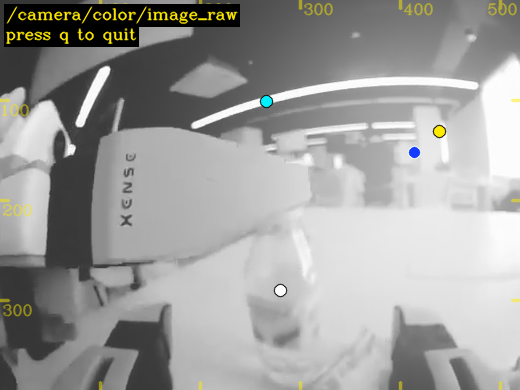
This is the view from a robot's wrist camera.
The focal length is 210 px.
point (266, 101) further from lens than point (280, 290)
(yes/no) yes
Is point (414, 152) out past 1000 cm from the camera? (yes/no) no
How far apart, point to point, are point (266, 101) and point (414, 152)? Roughly 380.7 cm.
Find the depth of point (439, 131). Approximately 355.9 cm.
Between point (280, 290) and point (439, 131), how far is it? About 575.8 cm apart.
